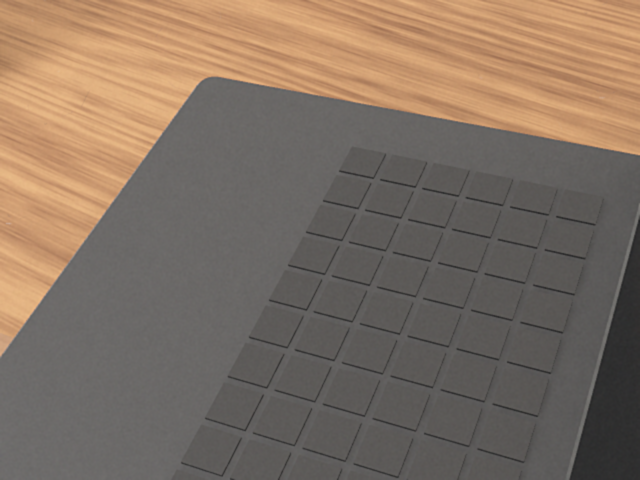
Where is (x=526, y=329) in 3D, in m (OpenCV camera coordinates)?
(0.077, 0.033, 0.379)

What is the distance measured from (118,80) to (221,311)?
0.596 feet

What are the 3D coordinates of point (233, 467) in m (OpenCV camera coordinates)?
(-0.030, 0.078, 0.352)

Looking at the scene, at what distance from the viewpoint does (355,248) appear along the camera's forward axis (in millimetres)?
415

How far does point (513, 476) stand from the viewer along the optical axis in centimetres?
33.8

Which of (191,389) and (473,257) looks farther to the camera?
(473,257)

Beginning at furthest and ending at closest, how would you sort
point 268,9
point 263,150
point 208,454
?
point 268,9, point 263,150, point 208,454

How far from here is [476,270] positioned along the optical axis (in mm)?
400

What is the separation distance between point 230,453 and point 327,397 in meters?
0.040

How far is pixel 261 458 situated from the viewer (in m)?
0.352

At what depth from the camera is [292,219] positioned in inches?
16.89

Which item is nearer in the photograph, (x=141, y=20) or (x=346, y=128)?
(x=346, y=128)

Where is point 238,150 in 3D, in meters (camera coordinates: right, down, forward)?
(-0.037, -0.041, 0.462)

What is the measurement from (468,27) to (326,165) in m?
0.134

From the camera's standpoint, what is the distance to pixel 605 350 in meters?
0.355

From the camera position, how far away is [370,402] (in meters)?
0.364

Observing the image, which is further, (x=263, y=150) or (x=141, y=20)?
(x=141, y=20)

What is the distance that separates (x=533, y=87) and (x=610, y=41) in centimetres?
5.3

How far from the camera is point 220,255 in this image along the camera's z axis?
0.419 metres

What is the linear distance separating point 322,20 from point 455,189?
160mm

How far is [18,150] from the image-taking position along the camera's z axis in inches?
19.58

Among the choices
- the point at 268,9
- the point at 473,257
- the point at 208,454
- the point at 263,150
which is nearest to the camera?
the point at 208,454

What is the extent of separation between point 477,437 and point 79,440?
0.141 metres
